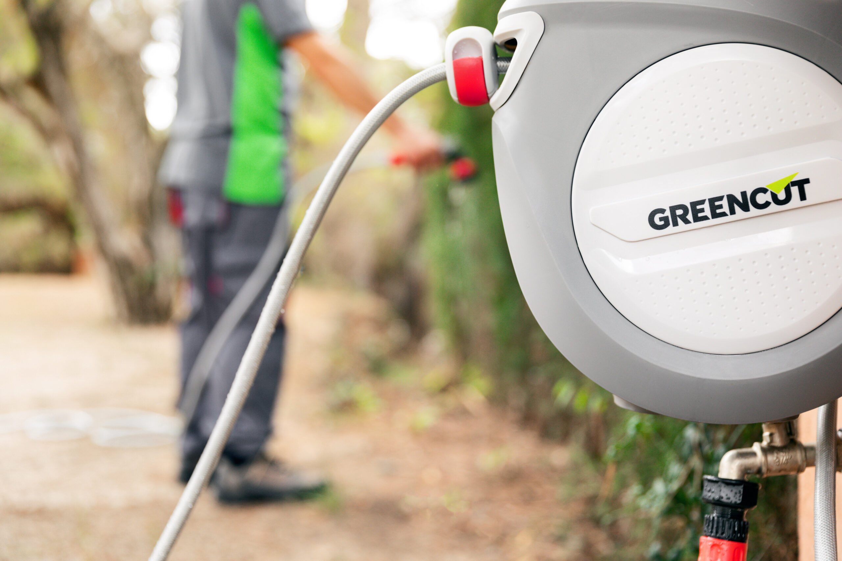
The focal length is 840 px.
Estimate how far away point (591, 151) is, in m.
1.208
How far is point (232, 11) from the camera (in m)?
2.318
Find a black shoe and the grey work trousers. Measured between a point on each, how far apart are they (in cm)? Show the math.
Black shoe: at (263, 482), depth: about 239.4 cm
Grey work trousers: at (210, 293), depth: about 243.4 cm
Offset in the image plane: about 56.1 cm
Depth offset = 243.4 - 239.4 = 4.0 cm
Total distance = sqrt(offset in the image plane^2 + depth offset^2) = sqrt(56.1^2 + 4.0^2) = 56.2 cm
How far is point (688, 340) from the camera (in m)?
1.203
